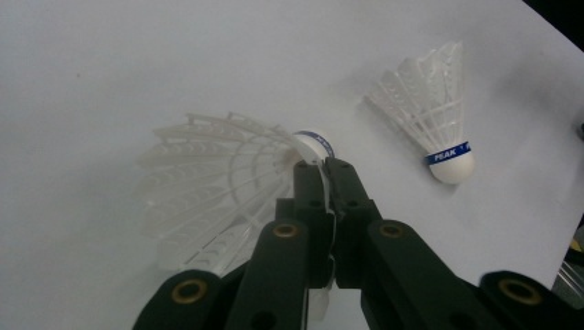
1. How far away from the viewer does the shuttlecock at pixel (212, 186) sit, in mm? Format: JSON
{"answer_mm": 133}
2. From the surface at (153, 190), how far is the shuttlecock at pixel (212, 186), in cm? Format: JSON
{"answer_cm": 2.4}
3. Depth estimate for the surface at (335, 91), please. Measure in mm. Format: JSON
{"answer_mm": 203}
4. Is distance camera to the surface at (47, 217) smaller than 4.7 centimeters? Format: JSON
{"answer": false}
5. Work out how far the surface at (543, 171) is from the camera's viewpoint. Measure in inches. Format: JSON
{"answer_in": 9.4}
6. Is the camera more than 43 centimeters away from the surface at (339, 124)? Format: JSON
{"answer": false}
